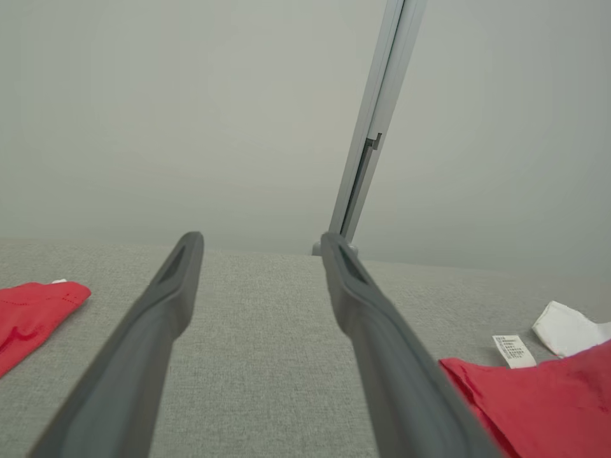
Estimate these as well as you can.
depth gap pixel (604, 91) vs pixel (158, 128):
11.3 centimeters
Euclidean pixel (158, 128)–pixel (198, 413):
53.6 centimeters
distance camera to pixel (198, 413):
19.8 centimeters
